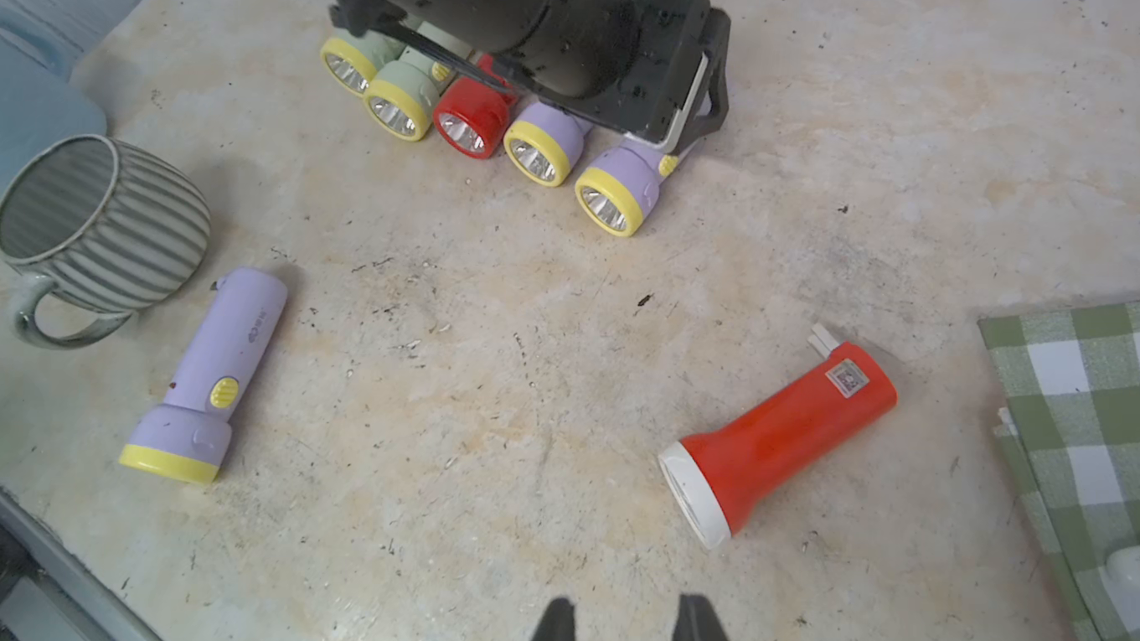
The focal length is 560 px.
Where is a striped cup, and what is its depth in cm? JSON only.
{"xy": [100, 225], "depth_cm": 32.9}
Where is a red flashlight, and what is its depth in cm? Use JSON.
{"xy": [475, 111], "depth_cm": 36.7}
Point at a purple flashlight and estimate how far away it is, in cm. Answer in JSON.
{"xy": [179, 441], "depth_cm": 30.7}
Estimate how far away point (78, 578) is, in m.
0.323
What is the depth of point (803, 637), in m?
0.257
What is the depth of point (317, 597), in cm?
29.8
